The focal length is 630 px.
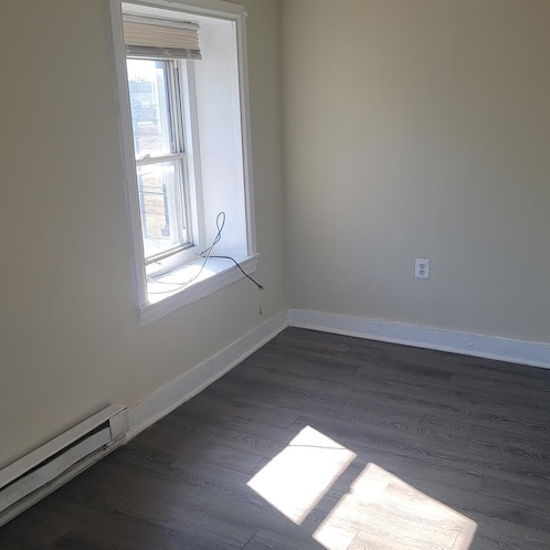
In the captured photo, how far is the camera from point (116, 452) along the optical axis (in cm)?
271

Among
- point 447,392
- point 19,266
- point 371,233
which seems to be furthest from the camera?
point 371,233

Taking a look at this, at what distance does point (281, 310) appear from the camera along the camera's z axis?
13.3ft

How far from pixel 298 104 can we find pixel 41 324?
2.08 m

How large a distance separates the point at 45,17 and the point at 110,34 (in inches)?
12.1

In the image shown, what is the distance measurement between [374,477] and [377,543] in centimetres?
38

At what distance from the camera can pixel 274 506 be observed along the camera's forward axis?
232 centimetres

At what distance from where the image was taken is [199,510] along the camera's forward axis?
2313 millimetres

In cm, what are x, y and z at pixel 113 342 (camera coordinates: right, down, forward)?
(-69, 29, 269)

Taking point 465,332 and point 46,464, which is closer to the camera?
point 46,464

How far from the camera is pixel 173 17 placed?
9.88 feet

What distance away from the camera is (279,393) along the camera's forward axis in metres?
3.19

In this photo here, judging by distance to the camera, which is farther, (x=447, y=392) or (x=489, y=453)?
(x=447, y=392)

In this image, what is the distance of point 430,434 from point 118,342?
4.69 ft

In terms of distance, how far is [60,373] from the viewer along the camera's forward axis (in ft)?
8.05

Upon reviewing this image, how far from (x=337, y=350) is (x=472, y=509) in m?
1.55

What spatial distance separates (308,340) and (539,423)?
4.82 feet

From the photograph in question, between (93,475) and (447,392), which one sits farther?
(447,392)

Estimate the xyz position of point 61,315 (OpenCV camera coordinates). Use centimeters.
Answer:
(-82, 15, 242)

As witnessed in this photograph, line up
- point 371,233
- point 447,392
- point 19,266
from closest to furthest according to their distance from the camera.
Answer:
point 19,266 → point 447,392 → point 371,233

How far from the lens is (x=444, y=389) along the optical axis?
3189 millimetres

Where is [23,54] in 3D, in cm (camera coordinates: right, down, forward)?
(-85, -75, 216)

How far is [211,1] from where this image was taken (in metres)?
3.01
